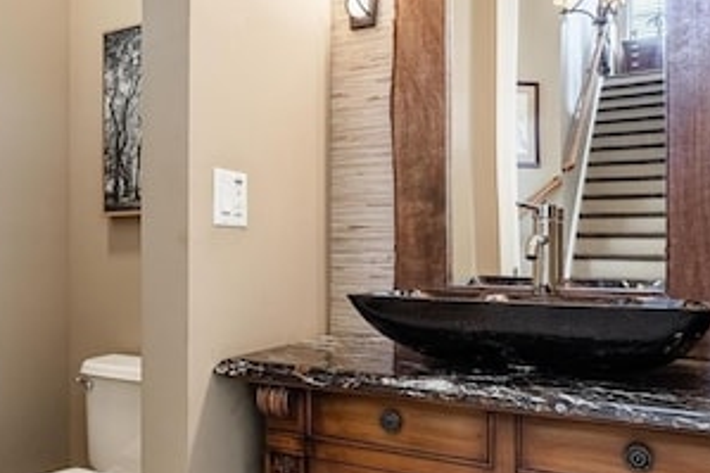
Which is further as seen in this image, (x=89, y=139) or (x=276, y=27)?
(x=89, y=139)

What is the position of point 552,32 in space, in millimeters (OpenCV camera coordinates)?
(447, -474, 1690)

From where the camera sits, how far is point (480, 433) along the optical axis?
1.23 meters

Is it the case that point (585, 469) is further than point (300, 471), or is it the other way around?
point (300, 471)

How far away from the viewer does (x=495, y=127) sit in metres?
1.74

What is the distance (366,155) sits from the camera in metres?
1.84

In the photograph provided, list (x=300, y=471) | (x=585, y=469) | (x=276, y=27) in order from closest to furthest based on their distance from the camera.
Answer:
(x=585, y=469) → (x=300, y=471) → (x=276, y=27)

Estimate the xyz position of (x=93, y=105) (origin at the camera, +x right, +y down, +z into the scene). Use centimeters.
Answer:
(-94, -46, 236)

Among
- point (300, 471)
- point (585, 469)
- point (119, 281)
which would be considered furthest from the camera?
point (119, 281)

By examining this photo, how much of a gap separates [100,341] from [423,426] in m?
1.44

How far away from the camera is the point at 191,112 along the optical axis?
132cm

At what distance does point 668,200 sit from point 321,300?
0.84 meters

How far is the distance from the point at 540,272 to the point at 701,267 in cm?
31

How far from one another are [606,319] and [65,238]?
1.89 m

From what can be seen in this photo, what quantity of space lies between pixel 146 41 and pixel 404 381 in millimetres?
841

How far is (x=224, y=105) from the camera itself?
142cm

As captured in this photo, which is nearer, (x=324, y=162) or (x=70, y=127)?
(x=324, y=162)

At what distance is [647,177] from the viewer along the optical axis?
5.16ft

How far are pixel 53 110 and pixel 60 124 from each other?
6 cm

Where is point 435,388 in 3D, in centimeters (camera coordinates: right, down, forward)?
(13, 27, 121)

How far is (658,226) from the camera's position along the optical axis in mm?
1553

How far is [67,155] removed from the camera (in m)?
2.39

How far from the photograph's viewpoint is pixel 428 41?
1.76m
